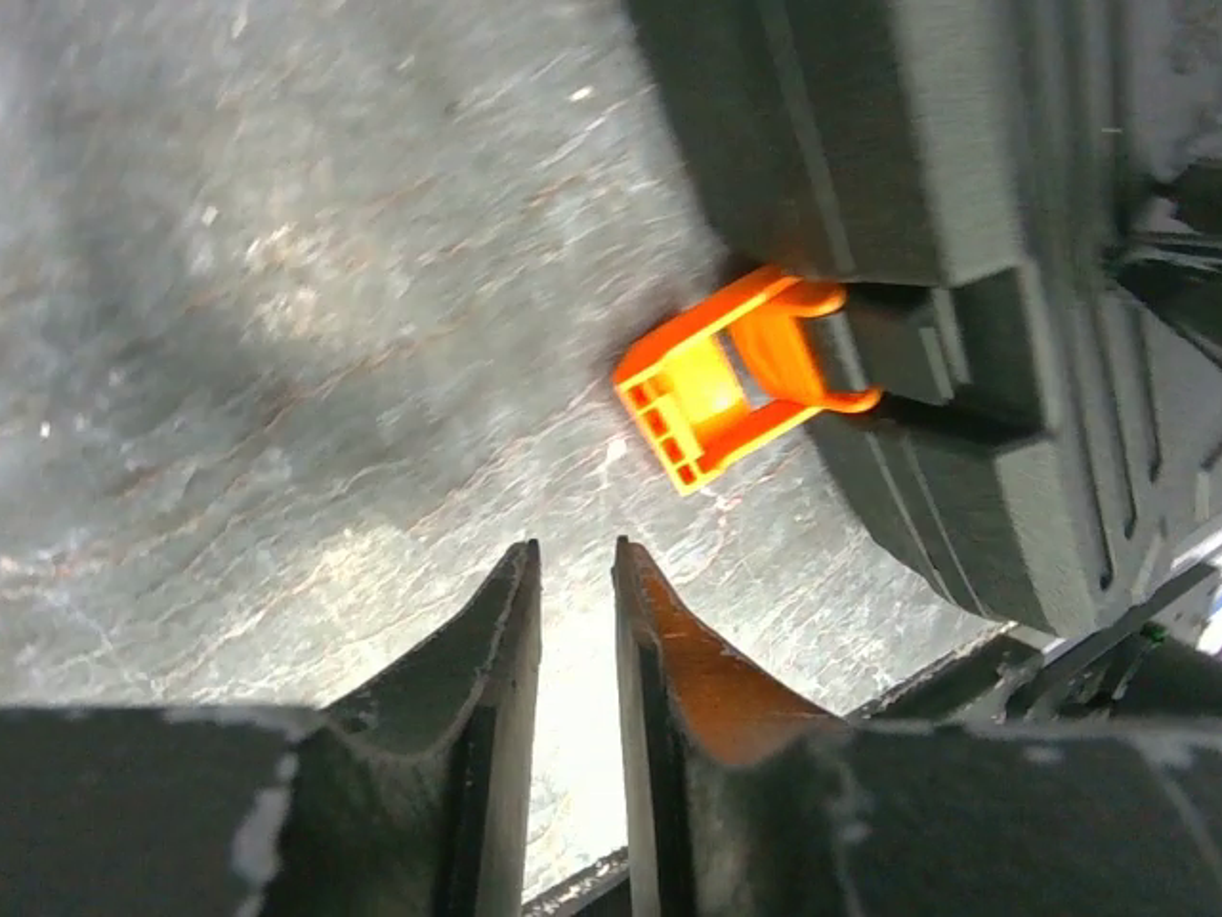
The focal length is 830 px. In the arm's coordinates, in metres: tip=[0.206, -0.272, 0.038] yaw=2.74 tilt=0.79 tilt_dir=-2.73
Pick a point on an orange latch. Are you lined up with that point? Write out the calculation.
Orange latch: pixel (678, 386)
Going straight down, the gripper lands at: (496, 511)
Offset right in the image: about 0.043 m
Offset up in the image: about 0.022 m
Image right, in the arm's axes = (cos(yaw), sin(yaw)) = (cos(2.74), sin(2.74)) = (-0.920, 0.391)
Image up, in the arm's axes = (-sin(yaw), cos(yaw)) = (-0.391, -0.920)
Move = offset right * image right + offset up * image up = 0.043 * (-0.920, 0.391) + 0.022 * (-0.391, -0.920) = (-0.048, -0.003) m
Goal = tip + move = (0.206, -0.272) + (-0.048, -0.003) = (0.158, -0.275) m
Distance to move = sqrt((-0.048)^2 + (-0.003)^2) = 0.048 m
Lined up (within 0.02 m)? 0.048 >= 0.02, so no
